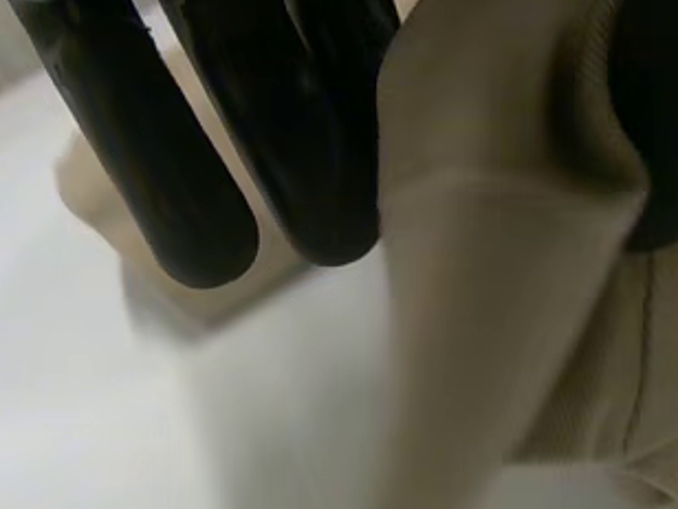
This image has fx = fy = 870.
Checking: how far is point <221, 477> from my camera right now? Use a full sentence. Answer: The distance from the camera to point <221, 477> is 18.9 centimeters.
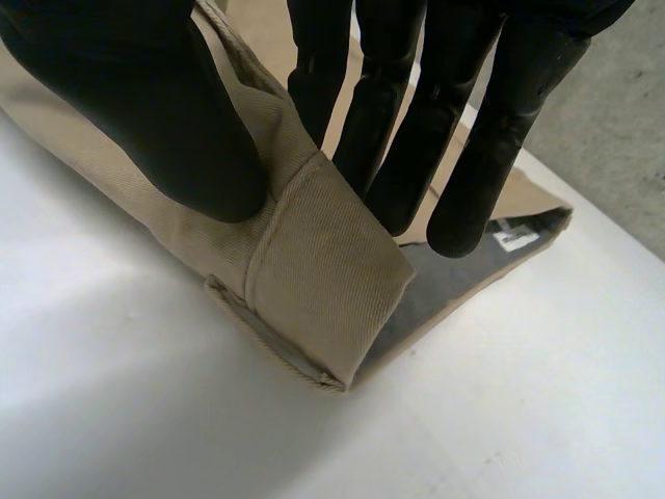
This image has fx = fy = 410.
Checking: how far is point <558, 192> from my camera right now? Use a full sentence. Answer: The distance from the camera to point <558, 192> is 55.2 centimeters.
